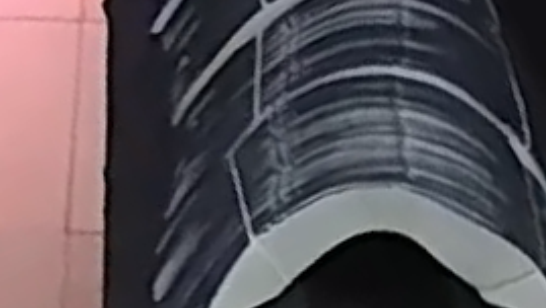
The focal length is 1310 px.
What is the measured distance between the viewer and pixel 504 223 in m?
0.704

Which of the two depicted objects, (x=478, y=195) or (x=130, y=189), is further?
(x=130, y=189)

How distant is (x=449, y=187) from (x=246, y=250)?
11.4 centimetres

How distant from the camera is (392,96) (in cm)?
74.9

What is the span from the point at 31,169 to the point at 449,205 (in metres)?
1.318

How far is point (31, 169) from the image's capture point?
193.4cm

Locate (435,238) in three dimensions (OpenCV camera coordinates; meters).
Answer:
(0.088, 0.045, 0.713)

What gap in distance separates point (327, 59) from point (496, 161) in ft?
0.404

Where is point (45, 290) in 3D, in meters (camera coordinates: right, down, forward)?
(-0.320, 0.193, 1.839)

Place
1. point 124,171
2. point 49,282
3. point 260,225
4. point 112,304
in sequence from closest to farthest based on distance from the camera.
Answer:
point 260,225, point 112,304, point 124,171, point 49,282

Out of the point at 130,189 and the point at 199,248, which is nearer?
the point at 199,248

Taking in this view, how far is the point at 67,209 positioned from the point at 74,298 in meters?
0.131

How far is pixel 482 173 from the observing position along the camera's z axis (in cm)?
72.7

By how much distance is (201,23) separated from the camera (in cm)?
92.9

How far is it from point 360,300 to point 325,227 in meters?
0.062

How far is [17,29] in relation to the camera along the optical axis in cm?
214.4

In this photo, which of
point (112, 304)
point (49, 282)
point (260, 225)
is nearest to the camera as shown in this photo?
point (260, 225)

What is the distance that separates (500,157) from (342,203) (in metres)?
0.109

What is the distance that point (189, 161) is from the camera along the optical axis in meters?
0.836

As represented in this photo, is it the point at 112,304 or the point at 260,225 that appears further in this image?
the point at 112,304

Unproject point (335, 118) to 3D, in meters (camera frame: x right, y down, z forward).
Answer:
(0.036, -0.020, 0.753)

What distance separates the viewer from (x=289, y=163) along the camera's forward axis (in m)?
0.740

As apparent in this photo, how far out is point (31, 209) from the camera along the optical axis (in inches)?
74.55
